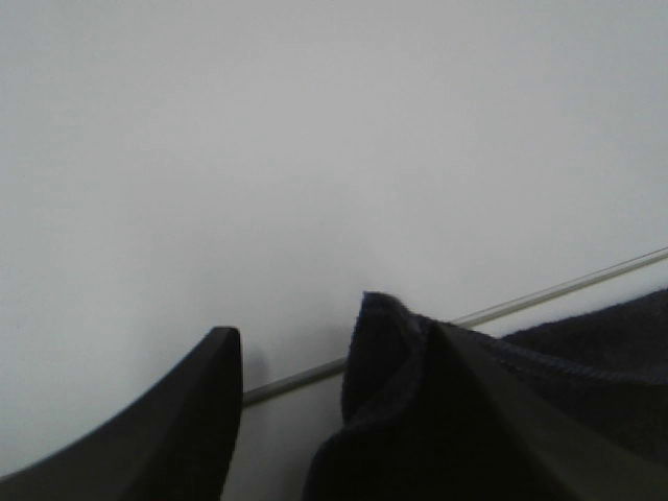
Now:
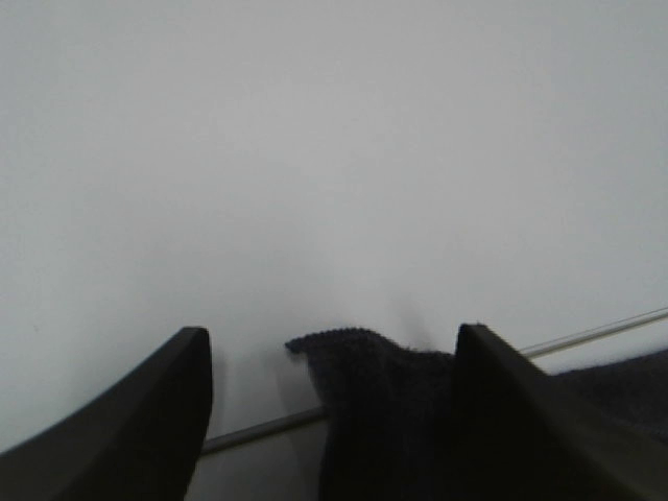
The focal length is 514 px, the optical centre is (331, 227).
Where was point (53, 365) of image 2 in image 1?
[34, 358]
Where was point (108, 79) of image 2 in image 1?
[83, 89]
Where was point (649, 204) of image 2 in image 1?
[632, 150]
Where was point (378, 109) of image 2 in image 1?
[348, 87]
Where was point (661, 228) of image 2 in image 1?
[644, 173]
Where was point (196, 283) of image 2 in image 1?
[168, 271]
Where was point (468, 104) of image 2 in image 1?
[440, 72]
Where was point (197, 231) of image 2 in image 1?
[169, 222]
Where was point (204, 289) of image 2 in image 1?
[175, 276]
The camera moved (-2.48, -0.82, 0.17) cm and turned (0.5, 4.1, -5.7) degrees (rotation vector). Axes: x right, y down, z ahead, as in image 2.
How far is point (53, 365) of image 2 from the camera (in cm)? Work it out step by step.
In image 1: (34, 358)
Lens distortion: small
Corrected for the turn = (34, 358) rotated by (-0.5, -4.1, 5.7) degrees = (-31, 335)
Parallax in x = -31 - 53 = -84 px
Pixels from centre = -31 - 331 = -362 px
Depth = (focal length * move right - pixels from centre * move ahead) / parallax = (514 * (-2.48) - (-362) * 0.17) / (-84) = (-1274.72 - (-61.54)) / (-84) = -1213.18 / (-84) = 14.4 cm
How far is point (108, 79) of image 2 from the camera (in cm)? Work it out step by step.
In image 1: (83, 89)
Lens distortion: small
Corrected for the turn = (83, 89) rotated by (-0.5, -4.1, 5.7) degrees = (52, 62)
Parallax in x = 52 - 108 = -56 px
Pixels from centre = 52 - 331 = -279 px
Depth = (focal length * move right - pixels from centre * move ahead) / parallax = (514 * (-2.48) - (-279) * 0.17) / (-56) = (-1274.72 - (-47.43)) / (-56) = -1227.29 / (-56) = 21.9 cm
